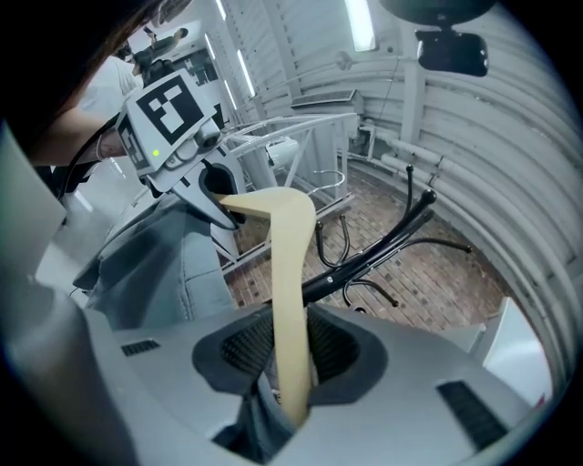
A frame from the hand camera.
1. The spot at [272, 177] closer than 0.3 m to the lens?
no
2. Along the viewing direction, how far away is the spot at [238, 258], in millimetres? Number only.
856
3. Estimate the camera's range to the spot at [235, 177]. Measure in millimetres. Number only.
170
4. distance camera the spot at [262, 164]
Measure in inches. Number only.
26.0
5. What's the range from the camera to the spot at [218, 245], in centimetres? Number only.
74.1
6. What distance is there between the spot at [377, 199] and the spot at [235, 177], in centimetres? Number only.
120.6
